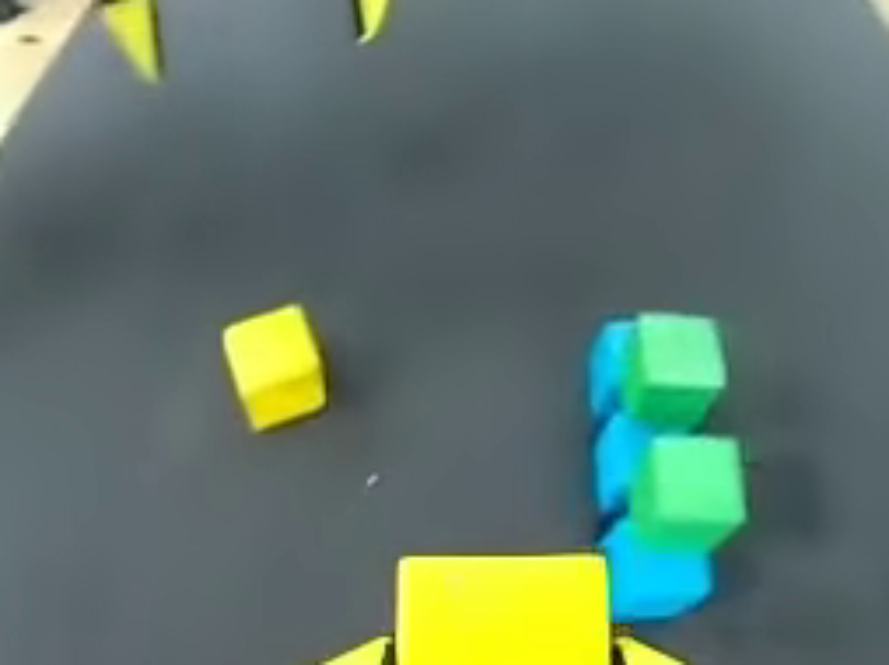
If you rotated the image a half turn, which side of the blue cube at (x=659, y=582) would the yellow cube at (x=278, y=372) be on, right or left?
Right.
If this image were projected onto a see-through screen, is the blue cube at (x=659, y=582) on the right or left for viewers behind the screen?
Left.
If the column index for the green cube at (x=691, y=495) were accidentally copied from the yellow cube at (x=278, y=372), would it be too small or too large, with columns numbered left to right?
Too small.
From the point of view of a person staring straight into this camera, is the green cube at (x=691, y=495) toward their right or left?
Left.
